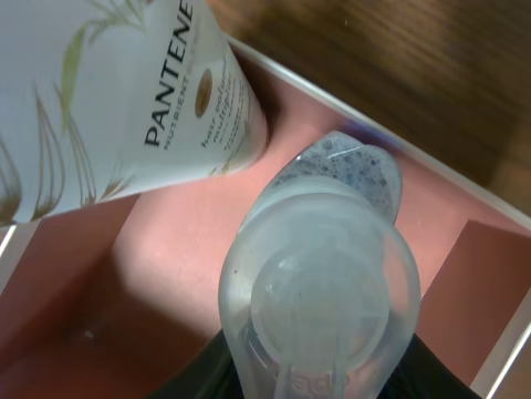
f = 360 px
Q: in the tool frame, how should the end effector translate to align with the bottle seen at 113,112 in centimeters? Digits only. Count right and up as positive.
-3.6, 5.8
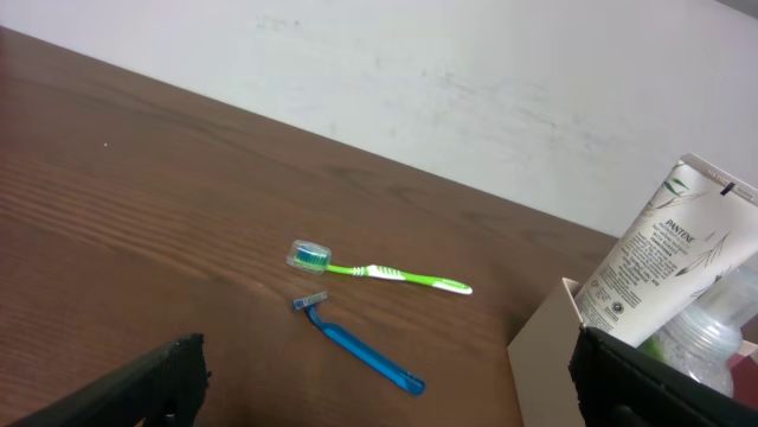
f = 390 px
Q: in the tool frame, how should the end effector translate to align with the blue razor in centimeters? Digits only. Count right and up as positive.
1.4, -15.8
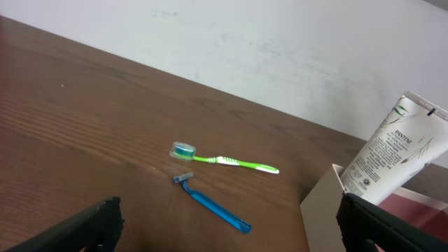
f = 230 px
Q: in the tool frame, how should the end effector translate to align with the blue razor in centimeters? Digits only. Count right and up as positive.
1.4, -15.8
